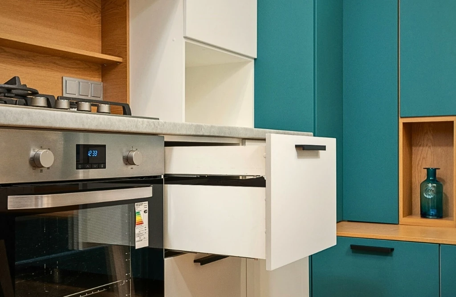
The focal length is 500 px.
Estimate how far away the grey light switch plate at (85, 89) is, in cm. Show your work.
Edge pixels: (62, 86), (103, 91)
Physical size ≈ 16.7 cm
Apparent size = √((103 − 62)² + (91 − 86)²) = 41 px
Distance from the camera = focal length × physical size / apparent size = 500 × 16.7 / 41 = 203.7 cm
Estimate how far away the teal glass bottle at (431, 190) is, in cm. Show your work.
Edge pixels: (431, 167), (431, 218)
Physical size ≈ 24.5 cm
Apparent size = 218 − 167 = 51 px
Distance from the camera = focal length × physical size / apparent size = 500 × 24.5 / 51 = 240.2 cm
